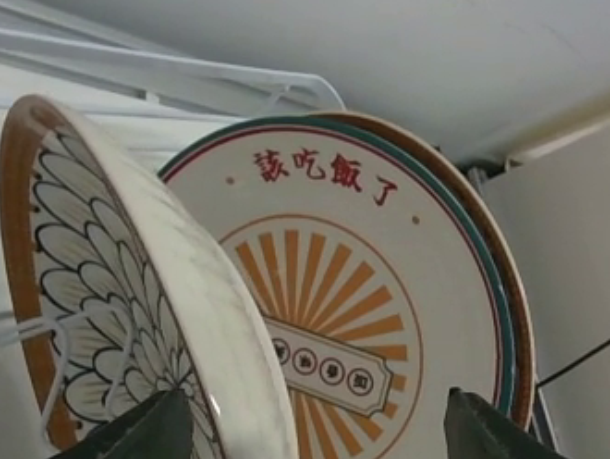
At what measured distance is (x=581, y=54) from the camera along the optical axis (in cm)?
76.1

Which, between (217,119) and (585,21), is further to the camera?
(585,21)

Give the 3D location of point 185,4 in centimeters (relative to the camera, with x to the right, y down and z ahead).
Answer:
(-8.0, -15.1, 51.6)

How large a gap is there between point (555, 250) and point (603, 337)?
0.128 metres

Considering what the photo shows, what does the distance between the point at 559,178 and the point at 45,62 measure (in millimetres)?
702

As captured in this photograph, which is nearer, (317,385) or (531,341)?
(531,341)

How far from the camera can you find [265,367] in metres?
0.170

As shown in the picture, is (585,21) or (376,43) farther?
(585,21)

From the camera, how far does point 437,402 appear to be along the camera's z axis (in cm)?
29.8

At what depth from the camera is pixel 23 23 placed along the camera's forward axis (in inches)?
16.53

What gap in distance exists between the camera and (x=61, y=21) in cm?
43.9

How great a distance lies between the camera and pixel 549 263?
93.5 cm

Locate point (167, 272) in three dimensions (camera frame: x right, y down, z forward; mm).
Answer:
(-30, 10, 163)

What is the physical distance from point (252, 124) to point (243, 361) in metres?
0.170

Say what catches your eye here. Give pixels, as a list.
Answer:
- petal plate (145, 371)

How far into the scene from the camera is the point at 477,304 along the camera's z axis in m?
0.281

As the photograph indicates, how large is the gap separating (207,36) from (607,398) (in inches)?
25.67

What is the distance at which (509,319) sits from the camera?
271 millimetres
